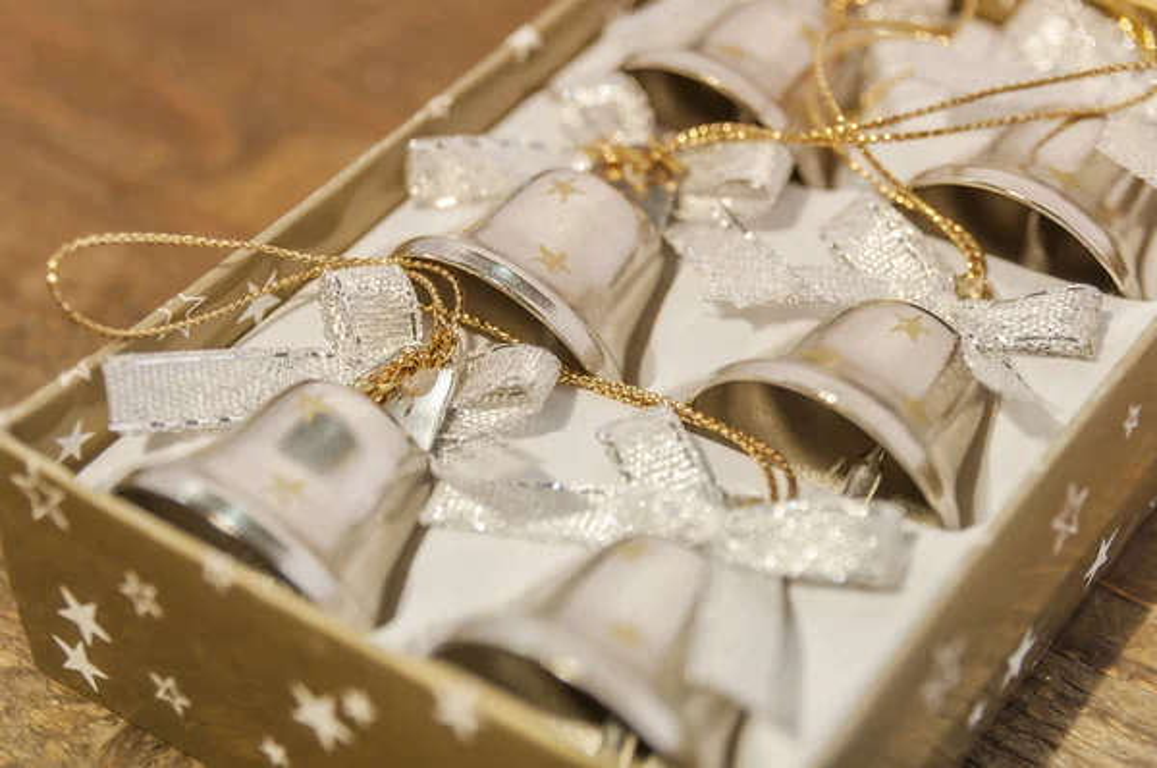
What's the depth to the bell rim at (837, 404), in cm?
approximately 24.2 cm

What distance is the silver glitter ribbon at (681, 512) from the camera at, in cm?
approximately 24.1 cm

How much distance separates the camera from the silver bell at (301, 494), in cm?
approximately 23.1 cm

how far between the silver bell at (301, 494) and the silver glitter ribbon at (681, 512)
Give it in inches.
approximately 1.7 in

